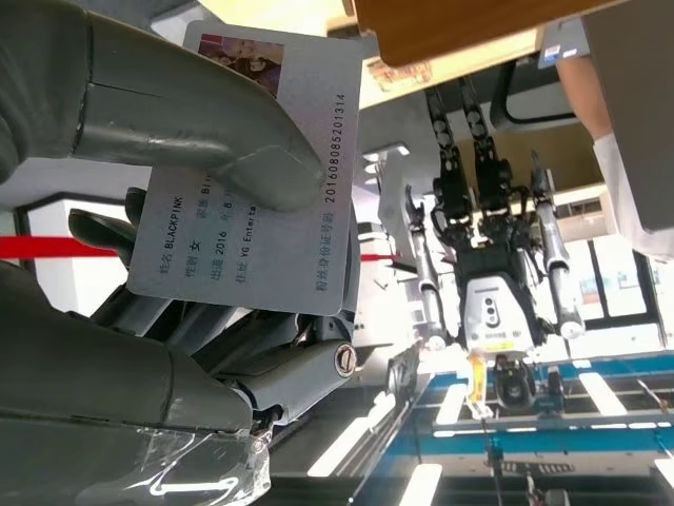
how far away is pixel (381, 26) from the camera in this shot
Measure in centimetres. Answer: 25.1 cm.
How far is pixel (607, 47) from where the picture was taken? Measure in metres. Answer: 0.351 m.
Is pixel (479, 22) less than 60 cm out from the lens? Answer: Yes.
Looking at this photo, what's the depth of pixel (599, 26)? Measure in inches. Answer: 14.0 in.
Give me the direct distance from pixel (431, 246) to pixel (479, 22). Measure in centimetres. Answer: 213.1 cm.
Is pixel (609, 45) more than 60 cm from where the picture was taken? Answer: No.
